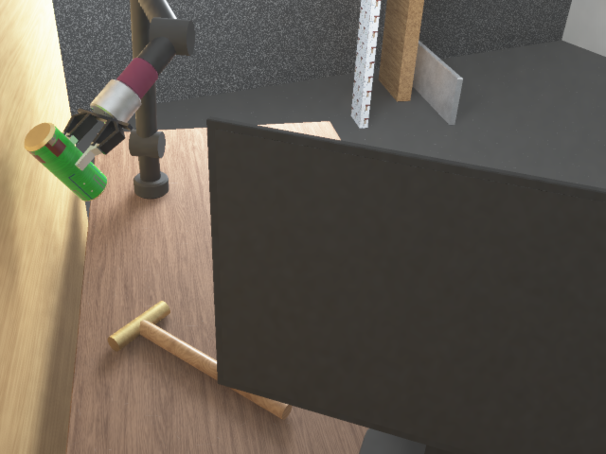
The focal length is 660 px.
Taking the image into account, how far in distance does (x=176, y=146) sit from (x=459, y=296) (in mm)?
1112

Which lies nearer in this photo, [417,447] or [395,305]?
[395,305]

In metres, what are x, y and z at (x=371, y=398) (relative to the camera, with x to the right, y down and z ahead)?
(0.080, 0.201, 0.769)

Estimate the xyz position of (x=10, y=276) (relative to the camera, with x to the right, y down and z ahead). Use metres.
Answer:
(-0.397, 0.067, 0.891)

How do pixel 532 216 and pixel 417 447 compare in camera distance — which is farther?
pixel 417 447

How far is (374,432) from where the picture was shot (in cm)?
90.0

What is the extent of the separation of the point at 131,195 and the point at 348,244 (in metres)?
0.866

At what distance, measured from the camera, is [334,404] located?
0.794m

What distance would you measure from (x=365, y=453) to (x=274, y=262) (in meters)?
0.328

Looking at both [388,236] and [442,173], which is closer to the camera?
[442,173]

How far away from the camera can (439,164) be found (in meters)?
0.589

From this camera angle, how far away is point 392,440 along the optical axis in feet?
2.922

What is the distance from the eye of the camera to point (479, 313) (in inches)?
25.88

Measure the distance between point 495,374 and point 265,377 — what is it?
10.95 inches

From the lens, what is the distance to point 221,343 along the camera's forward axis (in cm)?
80.5

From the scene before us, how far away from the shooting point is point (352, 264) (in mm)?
677

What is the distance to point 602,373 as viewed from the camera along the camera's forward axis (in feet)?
2.121
